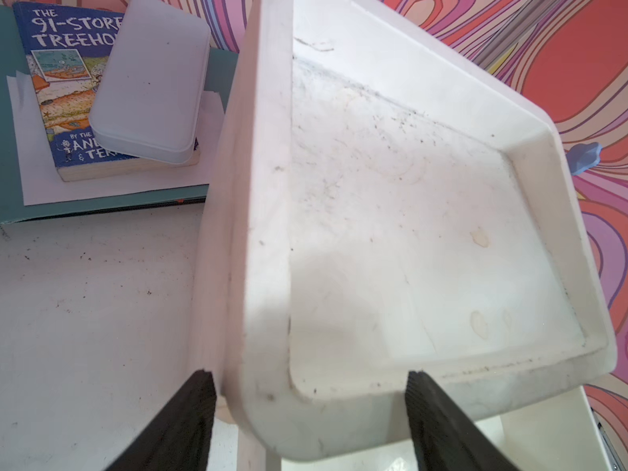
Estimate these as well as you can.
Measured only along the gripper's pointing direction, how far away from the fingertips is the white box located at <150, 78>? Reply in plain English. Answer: The along-axis distance from the fingertips to the white box located at <150, 78> works out to 0.265 metres.
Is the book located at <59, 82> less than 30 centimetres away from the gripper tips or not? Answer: No.
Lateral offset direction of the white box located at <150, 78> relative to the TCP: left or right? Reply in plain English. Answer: The white box located at <150, 78> lies to the gripper's left.
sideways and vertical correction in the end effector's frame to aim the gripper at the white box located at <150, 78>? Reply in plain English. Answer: The in-plane displacement from the gripper axis to the white box located at <150, 78> amounts to 0.179 metres to the left and 0.099 metres up.
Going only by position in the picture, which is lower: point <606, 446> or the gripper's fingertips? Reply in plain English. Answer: Point <606, 446> is lower in the picture.
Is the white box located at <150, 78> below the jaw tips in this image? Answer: No.
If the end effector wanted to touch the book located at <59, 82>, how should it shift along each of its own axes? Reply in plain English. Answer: Using the gripper's own axes, the move from the fingertips to the book located at <59, 82> is 0.265 metres to the left, 0.095 metres up and 0.248 metres forward.
